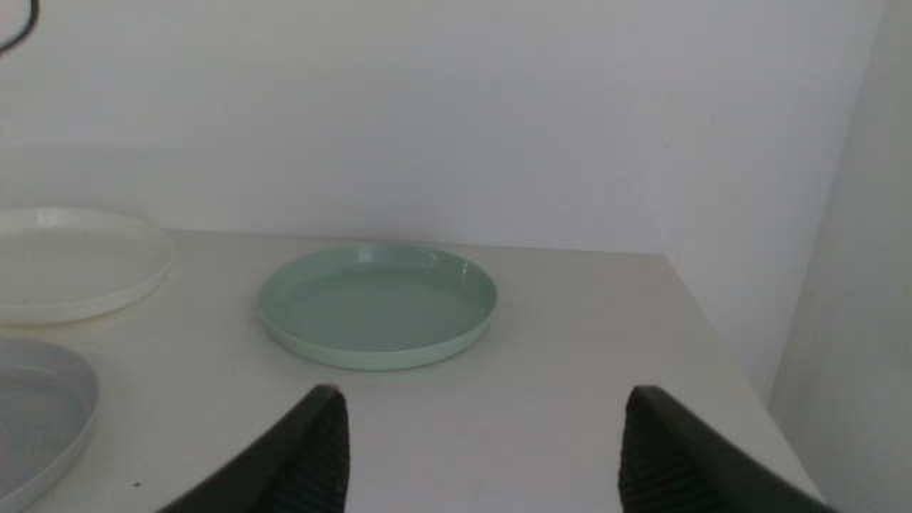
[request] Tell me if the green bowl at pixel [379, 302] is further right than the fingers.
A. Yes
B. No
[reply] B
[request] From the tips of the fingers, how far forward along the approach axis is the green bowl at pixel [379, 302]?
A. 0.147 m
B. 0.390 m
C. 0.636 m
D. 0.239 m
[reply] B
